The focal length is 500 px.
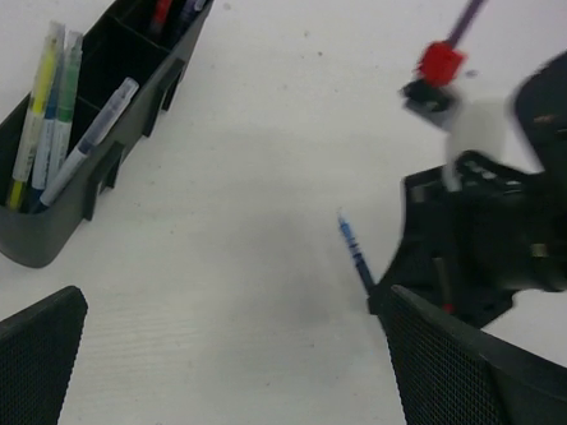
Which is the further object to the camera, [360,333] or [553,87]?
[360,333]

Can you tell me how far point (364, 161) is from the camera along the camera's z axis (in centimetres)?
50.6

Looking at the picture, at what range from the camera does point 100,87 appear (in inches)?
14.22

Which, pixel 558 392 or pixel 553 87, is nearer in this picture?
pixel 558 392

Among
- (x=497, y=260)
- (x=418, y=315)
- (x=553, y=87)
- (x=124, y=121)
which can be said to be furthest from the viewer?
(x=124, y=121)

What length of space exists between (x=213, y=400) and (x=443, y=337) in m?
0.282

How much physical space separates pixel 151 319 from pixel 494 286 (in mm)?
231

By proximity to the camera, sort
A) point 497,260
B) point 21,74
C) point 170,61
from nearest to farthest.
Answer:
point 497,260, point 170,61, point 21,74

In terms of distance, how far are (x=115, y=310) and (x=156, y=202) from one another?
9.4cm

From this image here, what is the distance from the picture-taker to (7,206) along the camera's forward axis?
31.1 cm

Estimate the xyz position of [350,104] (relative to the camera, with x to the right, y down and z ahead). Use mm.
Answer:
(70, -113, 532)

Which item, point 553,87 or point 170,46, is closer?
point 553,87

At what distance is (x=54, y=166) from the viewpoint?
12.00 inches

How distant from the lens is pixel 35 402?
0.369ft

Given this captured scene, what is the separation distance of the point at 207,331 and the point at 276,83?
259 millimetres

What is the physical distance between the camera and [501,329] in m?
0.488

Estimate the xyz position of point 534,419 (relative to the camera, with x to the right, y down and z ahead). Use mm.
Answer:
(37, 31, 74)

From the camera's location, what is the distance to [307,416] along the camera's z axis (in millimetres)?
374

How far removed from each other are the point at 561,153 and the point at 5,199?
0.308 m

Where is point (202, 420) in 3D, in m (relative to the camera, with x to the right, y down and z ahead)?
(-0.057, 0.147, 0.342)

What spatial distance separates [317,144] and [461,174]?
0.218 m

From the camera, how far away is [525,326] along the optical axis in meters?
0.502

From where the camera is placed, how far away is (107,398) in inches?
12.72
